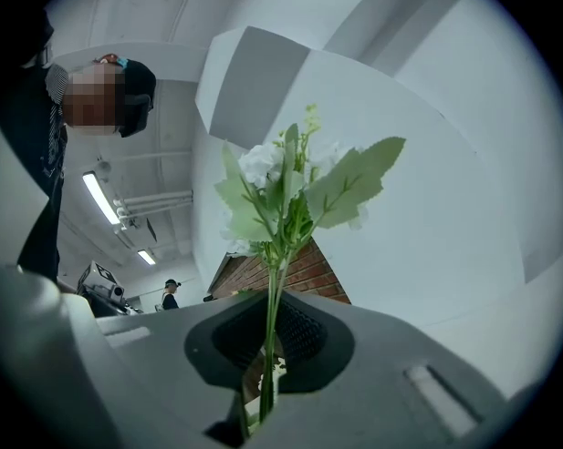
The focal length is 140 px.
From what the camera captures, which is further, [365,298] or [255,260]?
[255,260]

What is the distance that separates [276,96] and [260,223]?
1.540 feet

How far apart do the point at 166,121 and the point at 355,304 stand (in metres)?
2.314

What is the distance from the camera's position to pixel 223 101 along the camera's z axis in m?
0.350

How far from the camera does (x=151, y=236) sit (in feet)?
8.443

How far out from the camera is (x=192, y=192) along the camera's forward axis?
6.629 ft

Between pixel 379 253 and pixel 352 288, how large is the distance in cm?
12.4

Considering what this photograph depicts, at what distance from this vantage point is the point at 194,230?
8.191ft

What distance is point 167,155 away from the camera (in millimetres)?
1473

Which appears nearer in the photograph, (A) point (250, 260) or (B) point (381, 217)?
(B) point (381, 217)

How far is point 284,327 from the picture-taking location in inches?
3.47

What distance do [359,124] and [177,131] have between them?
2134 millimetres

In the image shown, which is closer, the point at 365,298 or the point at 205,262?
the point at 365,298

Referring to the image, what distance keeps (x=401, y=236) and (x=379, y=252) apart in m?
0.060

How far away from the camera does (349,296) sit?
332 mm

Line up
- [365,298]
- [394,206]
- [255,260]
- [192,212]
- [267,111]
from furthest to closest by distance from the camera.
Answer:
1. [192,212]
2. [255,260]
3. [267,111]
4. [365,298]
5. [394,206]

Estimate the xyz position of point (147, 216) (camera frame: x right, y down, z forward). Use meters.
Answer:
(-2.729, -0.167, 2.107)

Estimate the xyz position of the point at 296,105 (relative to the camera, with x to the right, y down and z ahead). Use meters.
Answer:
(0.044, -0.338, 0.316)

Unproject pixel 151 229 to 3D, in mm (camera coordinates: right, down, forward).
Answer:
(-2968, 129, 2427)

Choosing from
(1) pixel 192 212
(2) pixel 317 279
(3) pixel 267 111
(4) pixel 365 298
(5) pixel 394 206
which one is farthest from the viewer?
(1) pixel 192 212

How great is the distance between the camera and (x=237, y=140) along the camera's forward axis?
46.6 centimetres

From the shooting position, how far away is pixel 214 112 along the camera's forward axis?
37.7 centimetres

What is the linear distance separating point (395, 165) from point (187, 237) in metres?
4.521
